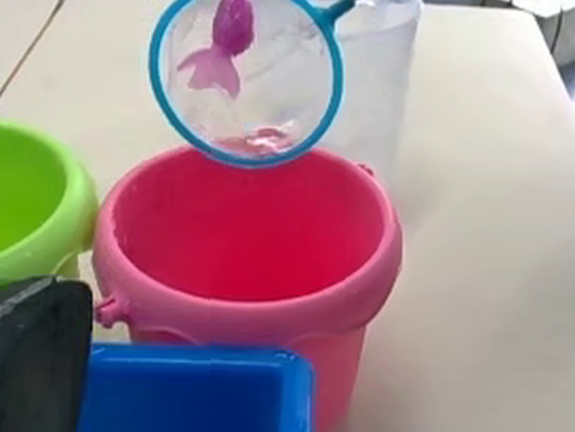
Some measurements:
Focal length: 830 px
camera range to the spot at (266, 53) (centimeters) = 29.6
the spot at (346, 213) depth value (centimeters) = 30.3
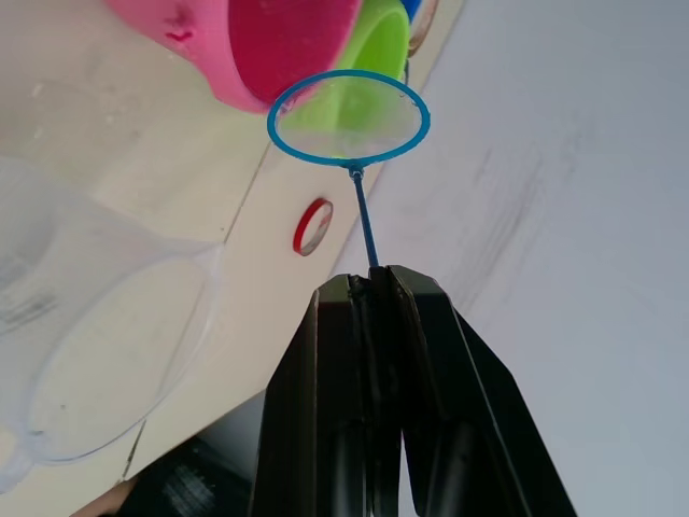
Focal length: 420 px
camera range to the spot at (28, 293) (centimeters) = 18.1
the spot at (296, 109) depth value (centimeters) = 19.0
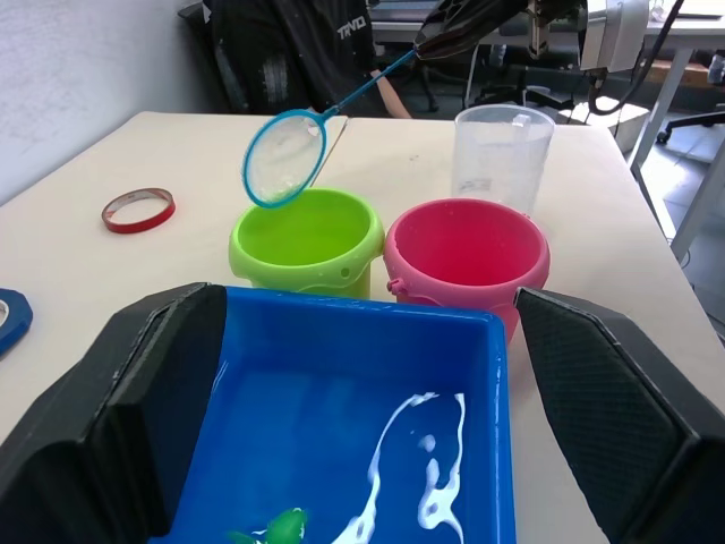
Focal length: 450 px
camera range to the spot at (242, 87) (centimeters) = 92.7
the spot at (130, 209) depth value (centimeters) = 52.3
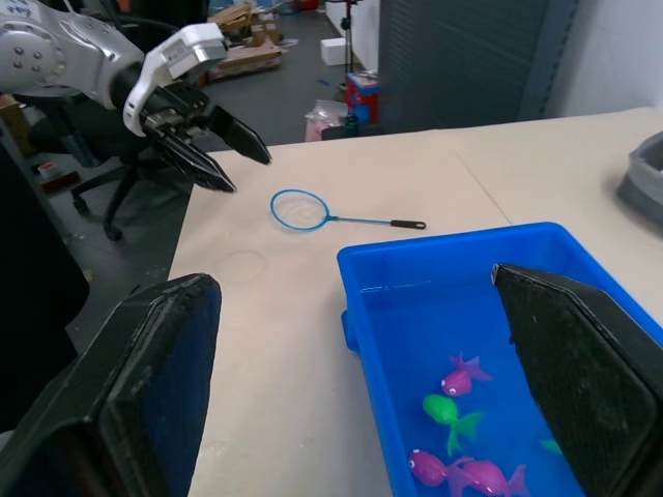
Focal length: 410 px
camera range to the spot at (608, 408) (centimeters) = 6.2
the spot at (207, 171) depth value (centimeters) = 33.9
